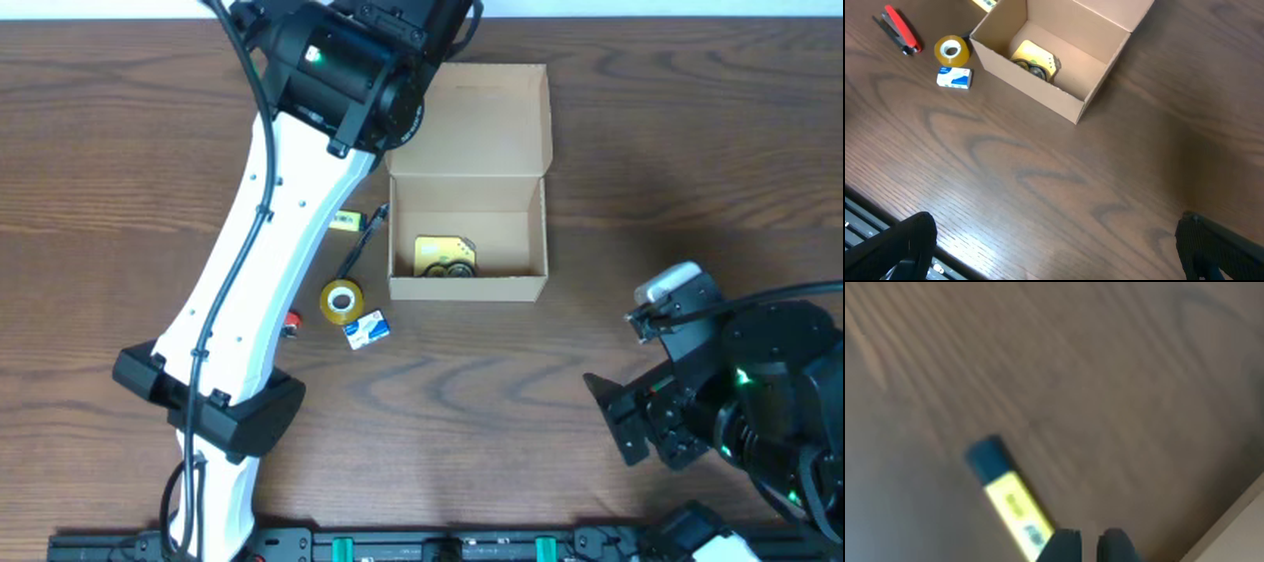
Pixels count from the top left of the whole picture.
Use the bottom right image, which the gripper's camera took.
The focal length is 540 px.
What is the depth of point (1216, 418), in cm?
46.8
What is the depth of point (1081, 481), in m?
0.43
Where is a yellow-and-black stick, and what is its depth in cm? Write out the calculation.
Pixel: (1011, 496)
Edges: (994, 508), (1029, 487)
Size in the image = √((1029 - 994)² + (508 - 487)²) = 41 px
Actual size ≈ 3.0 cm
Distance from the camera = focal length × actual size / size in the image = 540 × 3.0 / 41 = 39.5 cm
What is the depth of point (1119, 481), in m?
0.44
